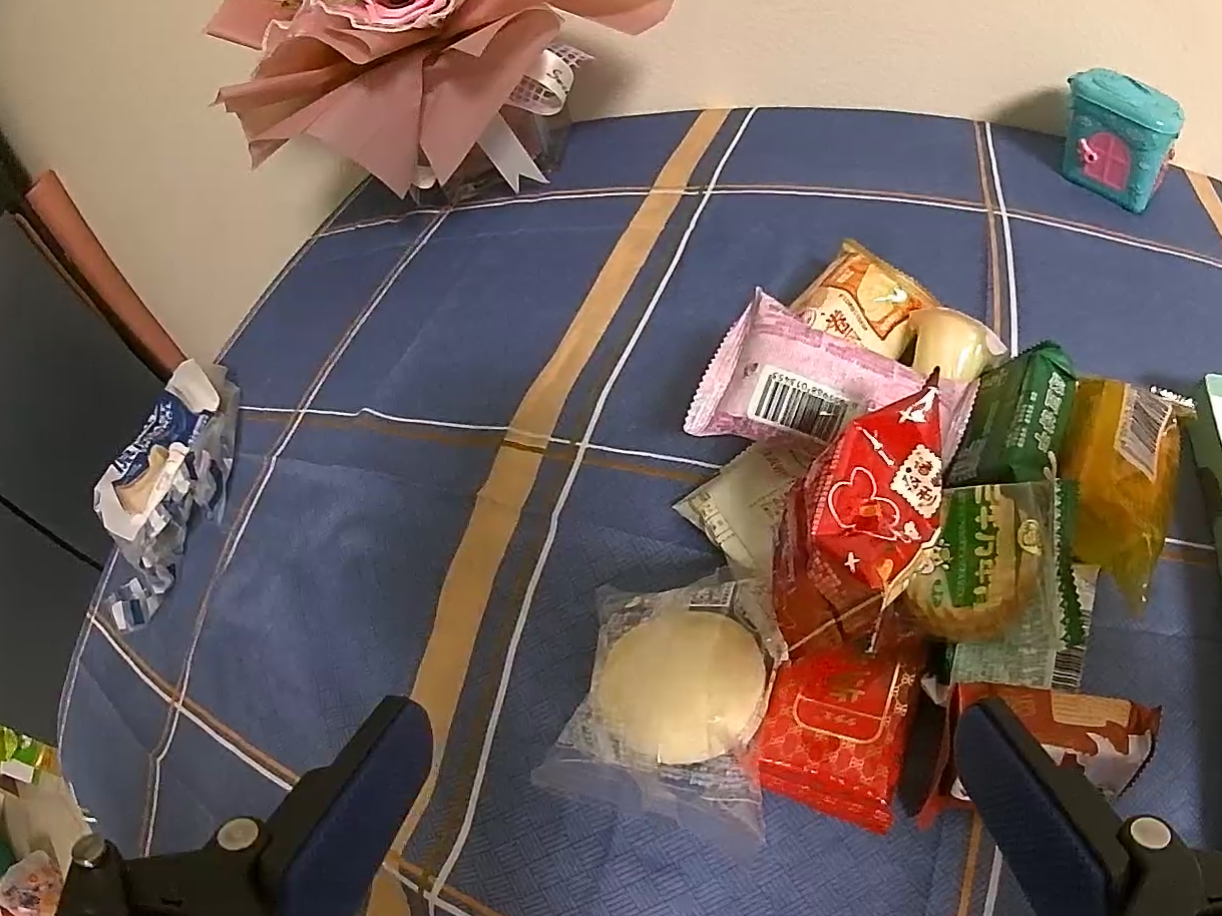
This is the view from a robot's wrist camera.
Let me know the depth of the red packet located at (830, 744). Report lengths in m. 0.198 m
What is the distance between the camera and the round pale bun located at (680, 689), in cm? 19.0 cm
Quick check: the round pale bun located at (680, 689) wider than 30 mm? Yes
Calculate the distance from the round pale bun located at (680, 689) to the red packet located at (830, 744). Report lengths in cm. 5.7 cm
